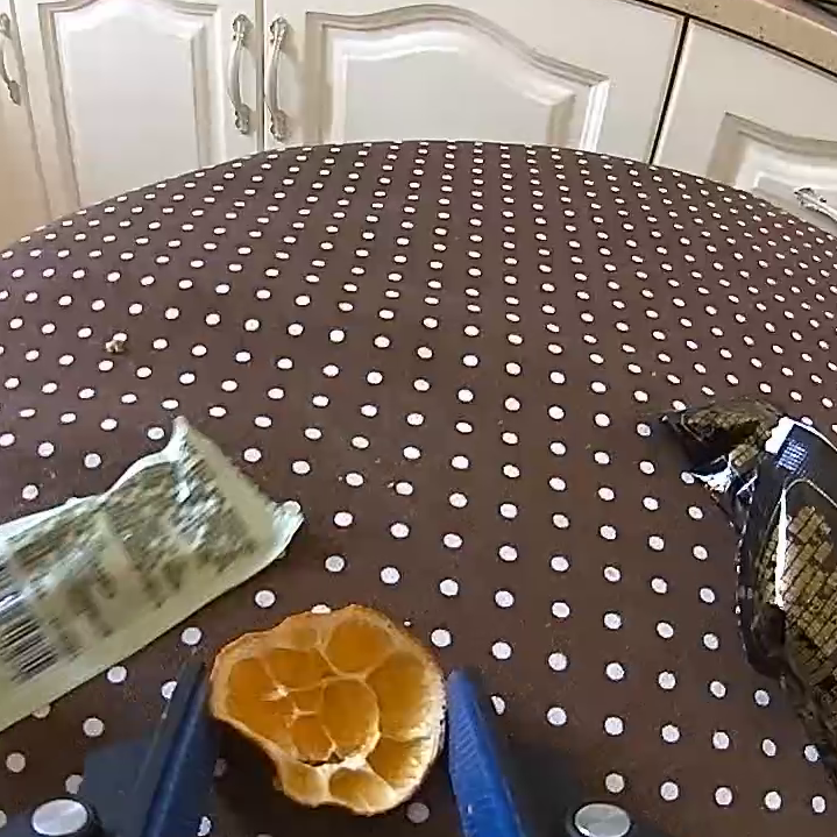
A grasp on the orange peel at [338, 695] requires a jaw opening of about 37 millimetres.
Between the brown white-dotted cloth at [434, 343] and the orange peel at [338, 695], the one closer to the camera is the orange peel.
